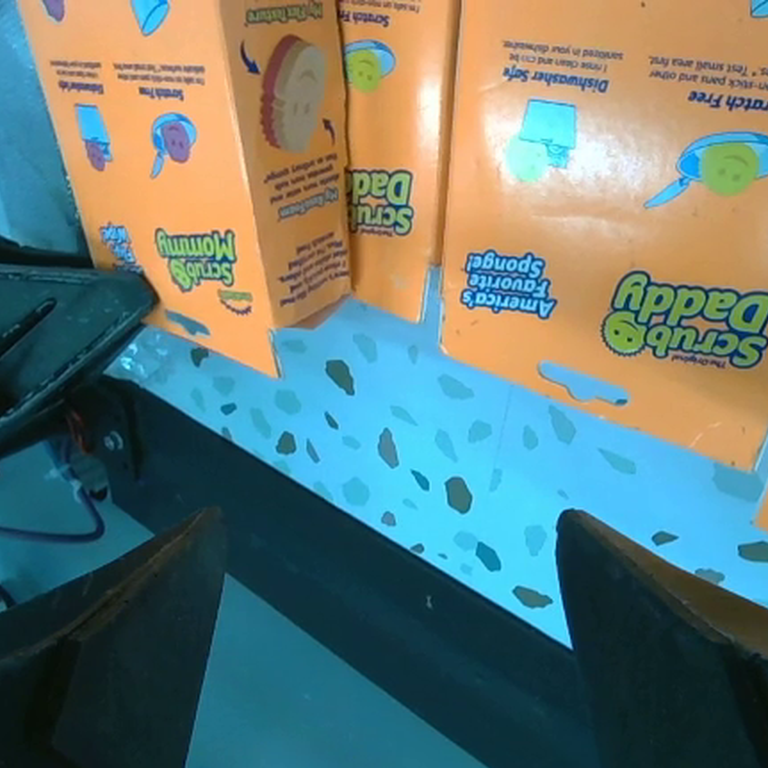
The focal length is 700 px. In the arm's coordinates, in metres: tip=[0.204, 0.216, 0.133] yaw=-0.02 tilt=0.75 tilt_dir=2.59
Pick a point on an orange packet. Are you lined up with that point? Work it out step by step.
Orange packet: at (196, 111)
Spot straight below the gripper: (568, 389)
Error right in the picture ≈ -0.096 m
Error up in the picture ≈ 0.073 m
Picture right, in the arm's axes = (cos(yaw), sin(yaw)) = (cos(-0.02), sin(-0.02)) = (1.000, -0.020)
Picture up, in the arm's axes = (-sin(yaw), cos(yaw)) = (0.020, 1.000)
Move = error right × picture right + error up × picture up = -0.096 × (1.000, -0.020) + 0.073 × (0.020, 1.000) = (-0.095, 0.075) m
Goal = tip + move = (0.204, 0.216) + (-0.095, 0.075) = (0.109, 0.291) m
Length of the move = √((-0.095)² + 0.075²) = 0.121 m
Lined up (within 0.02 m)? 0.121 ≥ 0.02, so no
